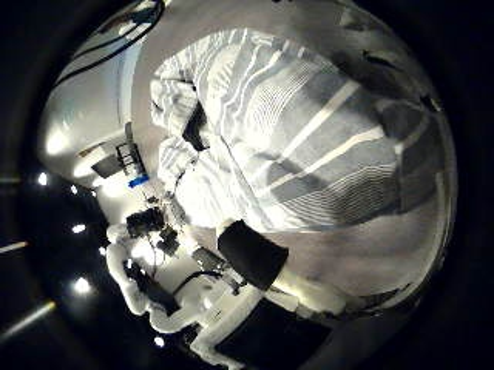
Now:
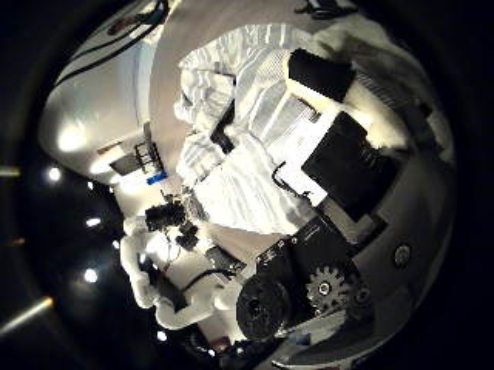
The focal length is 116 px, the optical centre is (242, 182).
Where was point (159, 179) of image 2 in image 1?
[141, 182]
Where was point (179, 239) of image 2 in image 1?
[160, 245]
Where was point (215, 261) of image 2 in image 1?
[202, 262]
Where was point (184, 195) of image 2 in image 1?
[164, 200]
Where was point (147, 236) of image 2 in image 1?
[130, 243]
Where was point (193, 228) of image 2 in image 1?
[173, 233]
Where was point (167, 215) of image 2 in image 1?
[147, 221]
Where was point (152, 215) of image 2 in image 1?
[132, 222]
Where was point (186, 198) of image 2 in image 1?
[165, 204]
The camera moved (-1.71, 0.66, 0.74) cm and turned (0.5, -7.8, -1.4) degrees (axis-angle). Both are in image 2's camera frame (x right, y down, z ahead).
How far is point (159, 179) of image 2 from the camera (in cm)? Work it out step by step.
In image 1: (141, 182)
Lens distortion: too large to triangulate
Depth by eye: about 100.3 cm
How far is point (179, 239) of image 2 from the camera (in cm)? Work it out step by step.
In image 1: (160, 245)
Lens distortion: too large to triangulate
Depth by eye: about 36.6 cm
